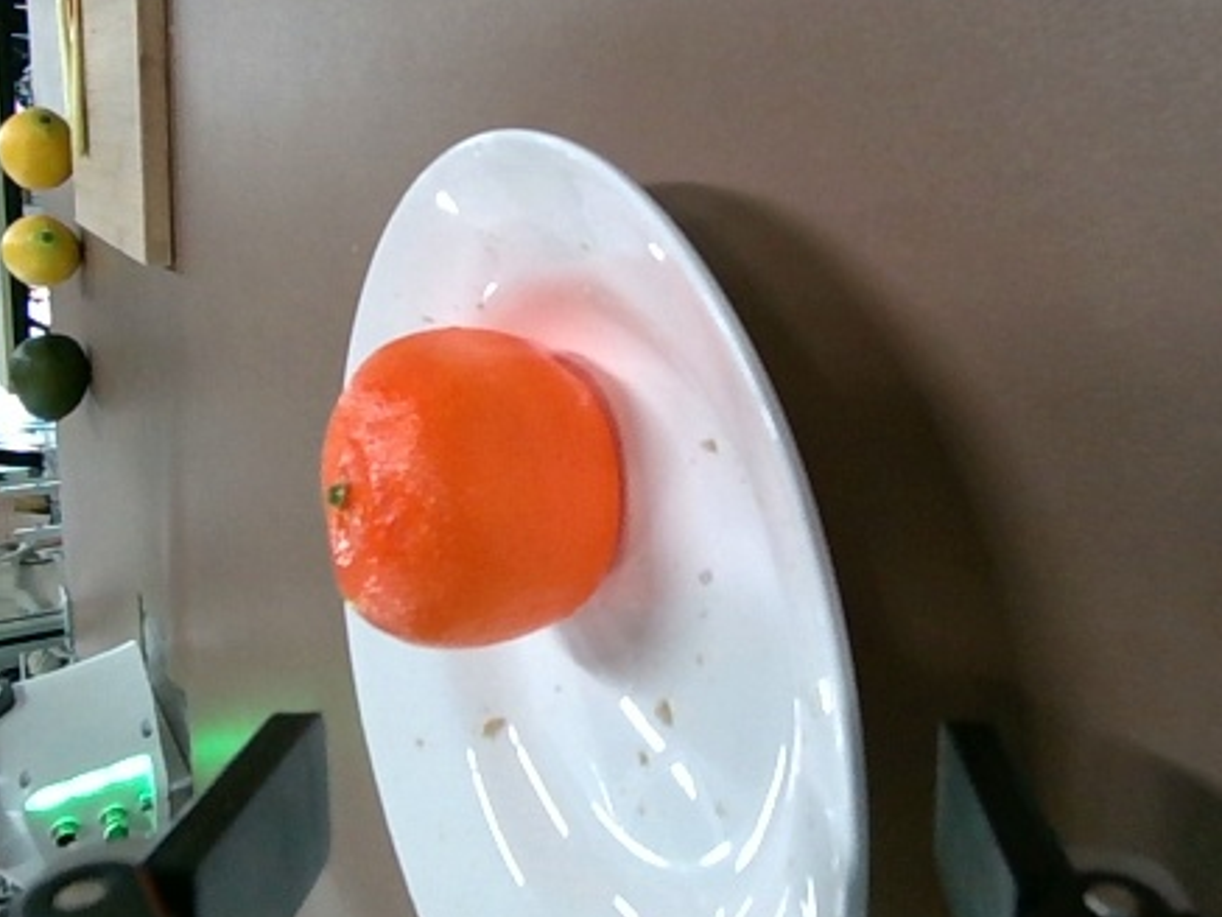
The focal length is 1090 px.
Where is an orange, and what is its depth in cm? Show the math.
Pixel: (473, 487)
Edge pixels: (472, 331), (472, 644)
Span in the image = 644 - 331 = 313 px
Actual span ~ 6.9 cm
Depth = focal length * actual span / span in the image = 1090 * 6.9 / 313 = 24.0 cm
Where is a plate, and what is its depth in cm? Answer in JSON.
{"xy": [624, 789], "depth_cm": 25.9}
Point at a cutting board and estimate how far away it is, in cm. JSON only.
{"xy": [121, 141], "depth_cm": 71.4}
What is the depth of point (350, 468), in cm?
23.4
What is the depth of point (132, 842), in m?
0.764
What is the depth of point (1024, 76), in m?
0.165
